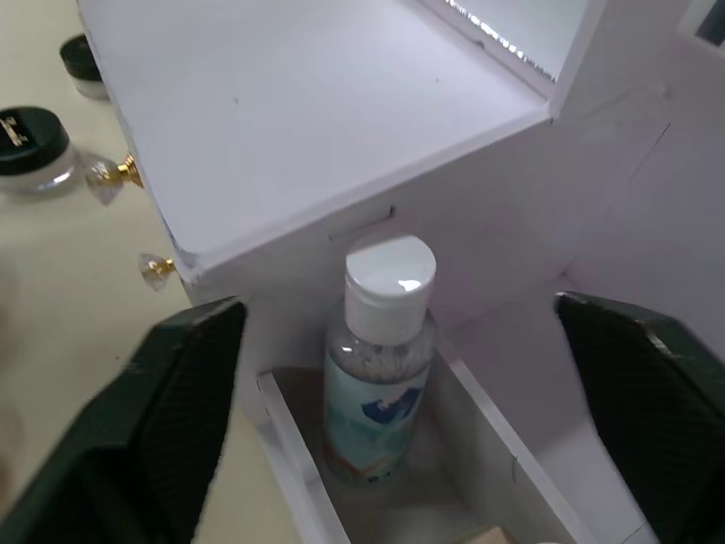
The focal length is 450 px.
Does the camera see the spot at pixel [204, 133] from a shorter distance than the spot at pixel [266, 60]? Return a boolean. true
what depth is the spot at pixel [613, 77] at around 4.8 in
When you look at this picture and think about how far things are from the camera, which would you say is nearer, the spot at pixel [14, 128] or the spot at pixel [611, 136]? the spot at pixel [611, 136]
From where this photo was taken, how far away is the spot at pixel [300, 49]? around 6.3 in
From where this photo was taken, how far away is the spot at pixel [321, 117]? around 5.4 in
